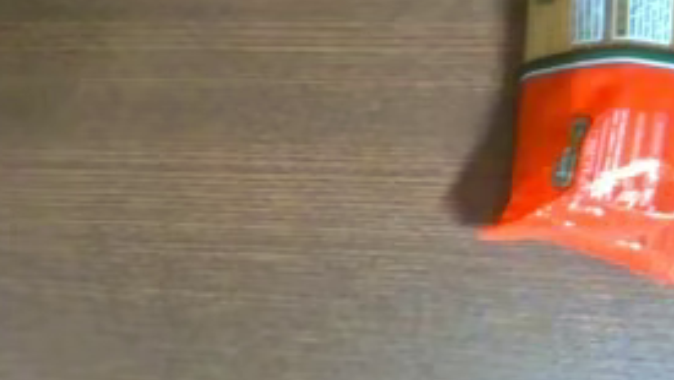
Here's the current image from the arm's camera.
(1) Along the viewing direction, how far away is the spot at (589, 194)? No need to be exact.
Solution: About 26 cm.
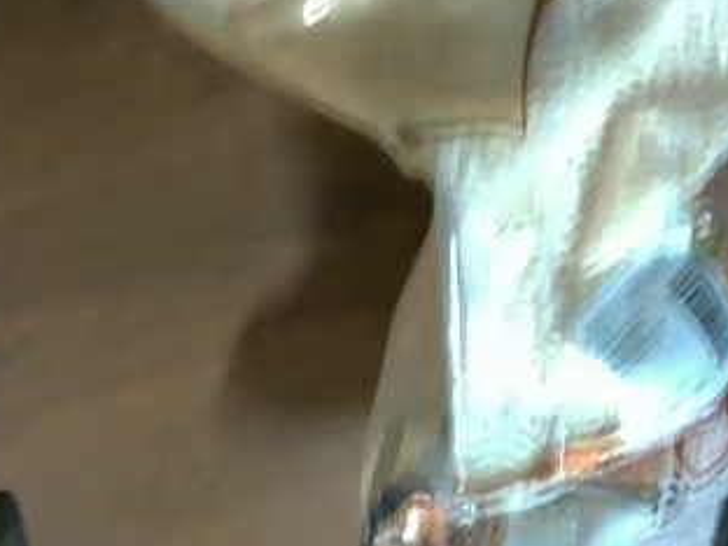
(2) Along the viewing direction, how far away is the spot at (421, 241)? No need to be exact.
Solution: About 20 cm.
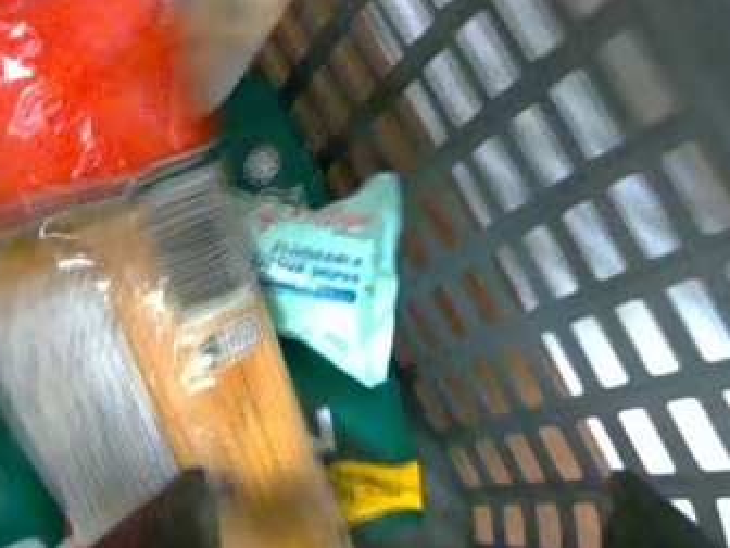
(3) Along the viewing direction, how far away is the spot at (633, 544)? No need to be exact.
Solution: About 8 cm.
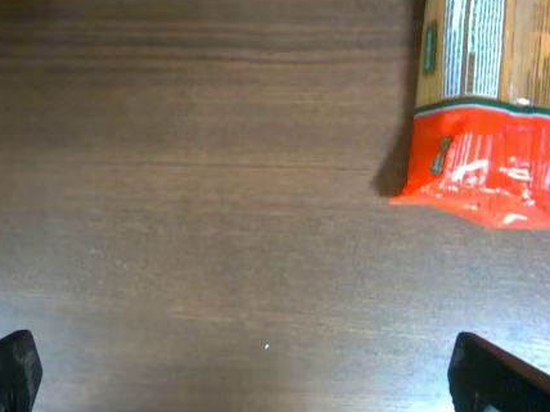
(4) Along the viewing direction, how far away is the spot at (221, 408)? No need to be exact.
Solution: About 29 cm.
